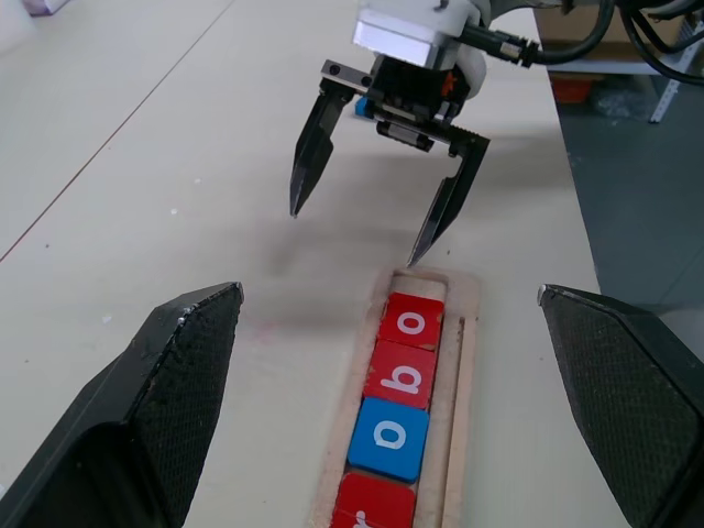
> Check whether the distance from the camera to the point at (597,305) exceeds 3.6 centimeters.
yes
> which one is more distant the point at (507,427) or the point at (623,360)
Between the point at (507,427) and the point at (623,360), the one lying at greater depth is the point at (507,427).
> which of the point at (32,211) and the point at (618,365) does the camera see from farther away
Comparing the point at (32,211) with the point at (618,365), the object at greater depth is the point at (32,211).
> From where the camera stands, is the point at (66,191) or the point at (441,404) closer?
Looking at the point at (66,191) and the point at (441,404), what sits nearer the lens is the point at (441,404).
